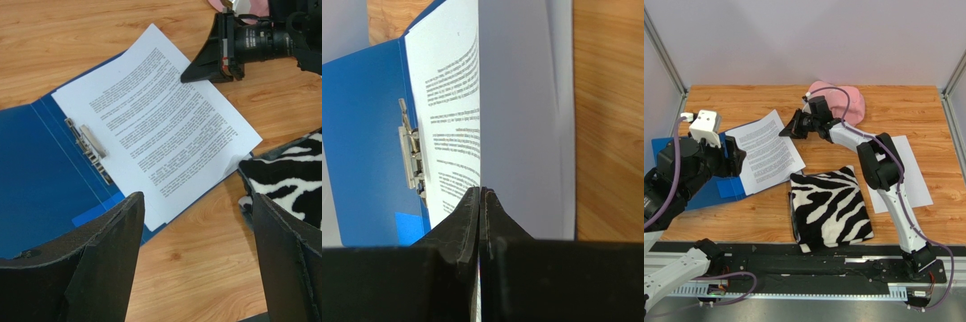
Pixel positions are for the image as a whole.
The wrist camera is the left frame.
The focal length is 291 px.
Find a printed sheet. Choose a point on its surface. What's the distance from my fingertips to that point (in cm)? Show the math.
Where the fingertips would meet: at (198, 201), depth ~ 14.9 cm
Printed sheet: at (158, 127), depth ~ 51.7 cm
Ahead = object depth - fingertip depth = 51.7 - 14.9 = 36.8 cm
Right of the fingertips ~ -7.3 cm
Down from the fingertips ~ -8.3 cm
Straight-line distance = sqrt(ahead**2 + right**2 + down**2) = sqrt(36.8**2 + (-7.3)**2 + (-8.3)**2) = 38.4 cm
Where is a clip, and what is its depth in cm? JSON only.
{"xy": [87, 151], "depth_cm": 48.9}
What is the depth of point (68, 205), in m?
0.460
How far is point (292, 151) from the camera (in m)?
0.501
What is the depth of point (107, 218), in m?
0.105
